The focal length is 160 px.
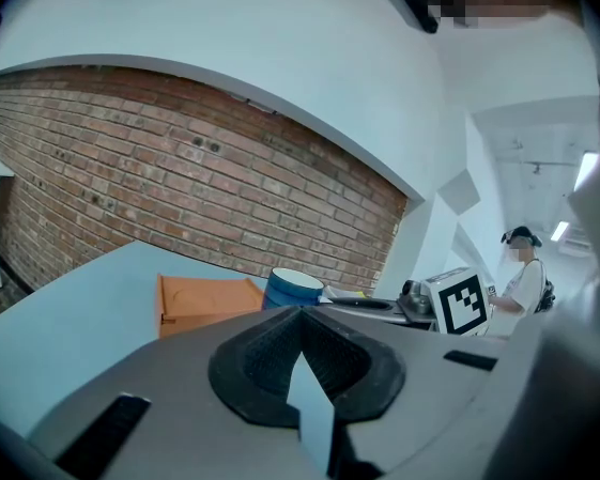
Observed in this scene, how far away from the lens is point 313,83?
0.448m

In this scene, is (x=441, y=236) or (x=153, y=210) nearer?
(x=153, y=210)

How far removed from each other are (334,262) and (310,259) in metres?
0.134

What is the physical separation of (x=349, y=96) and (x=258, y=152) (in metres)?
0.441

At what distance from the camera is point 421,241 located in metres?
0.762

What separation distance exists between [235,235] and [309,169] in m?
0.416

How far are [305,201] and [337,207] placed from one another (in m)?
0.166

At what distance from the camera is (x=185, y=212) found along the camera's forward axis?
1.731ft

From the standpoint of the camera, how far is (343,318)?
0.097m

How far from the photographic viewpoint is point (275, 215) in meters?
0.651

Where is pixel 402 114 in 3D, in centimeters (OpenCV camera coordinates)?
(53.0, -63.0, 61.0)

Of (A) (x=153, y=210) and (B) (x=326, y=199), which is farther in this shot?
(B) (x=326, y=199)

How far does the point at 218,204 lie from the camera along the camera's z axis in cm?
56.6

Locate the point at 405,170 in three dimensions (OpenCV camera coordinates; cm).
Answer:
(52.4, -33.6, 67.5)

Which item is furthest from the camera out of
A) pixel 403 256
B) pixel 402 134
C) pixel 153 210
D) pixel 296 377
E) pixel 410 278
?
pixel 403 256

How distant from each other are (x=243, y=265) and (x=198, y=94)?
73.3 cm

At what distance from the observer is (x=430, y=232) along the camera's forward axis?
75.9 cm

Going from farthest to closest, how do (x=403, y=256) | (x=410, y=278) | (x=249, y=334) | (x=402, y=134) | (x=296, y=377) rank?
(x=403, y=256) → (x=410, y=278) → (x=402, y=134) → (x=296, y=377) → (x=249, y=334)

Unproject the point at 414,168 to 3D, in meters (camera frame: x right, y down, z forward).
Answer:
(0.598, -0.365, 0.695)

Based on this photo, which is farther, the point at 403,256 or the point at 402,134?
the point at 403,256

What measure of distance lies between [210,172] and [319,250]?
571 millimetres

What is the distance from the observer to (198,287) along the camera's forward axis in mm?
318

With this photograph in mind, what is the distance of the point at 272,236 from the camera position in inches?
26.16
